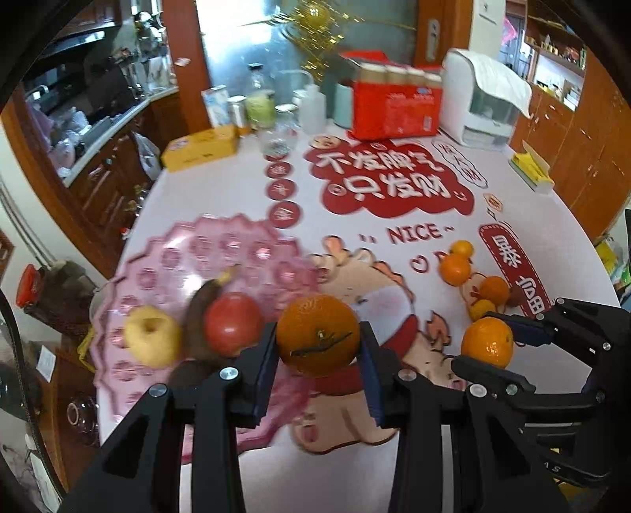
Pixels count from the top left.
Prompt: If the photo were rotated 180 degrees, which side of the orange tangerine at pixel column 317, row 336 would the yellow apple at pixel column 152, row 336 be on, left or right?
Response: Right.

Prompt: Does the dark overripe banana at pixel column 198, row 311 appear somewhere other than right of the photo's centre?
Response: Yes.

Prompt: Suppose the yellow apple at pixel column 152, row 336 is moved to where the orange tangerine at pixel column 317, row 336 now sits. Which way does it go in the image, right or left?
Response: Right.

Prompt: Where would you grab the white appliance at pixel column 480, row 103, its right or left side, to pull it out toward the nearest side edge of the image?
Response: Right.

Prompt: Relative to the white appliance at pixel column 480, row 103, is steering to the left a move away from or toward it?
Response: Away from.

